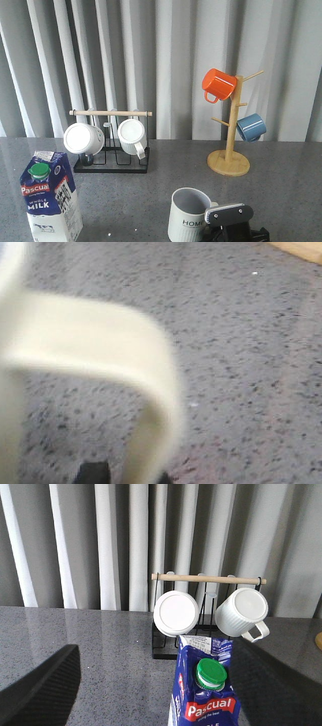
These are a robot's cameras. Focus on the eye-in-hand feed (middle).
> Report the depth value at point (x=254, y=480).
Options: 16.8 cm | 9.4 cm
16.8 cm
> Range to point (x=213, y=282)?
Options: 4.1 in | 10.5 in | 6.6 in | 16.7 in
10.5 in
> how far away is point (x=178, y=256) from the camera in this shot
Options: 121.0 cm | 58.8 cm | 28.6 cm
28.6 cm
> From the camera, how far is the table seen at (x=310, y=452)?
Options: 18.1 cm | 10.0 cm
18.1 cm
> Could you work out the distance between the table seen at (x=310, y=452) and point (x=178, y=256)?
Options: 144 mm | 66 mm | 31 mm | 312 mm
144 mm
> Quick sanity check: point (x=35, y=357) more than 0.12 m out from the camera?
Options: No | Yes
No
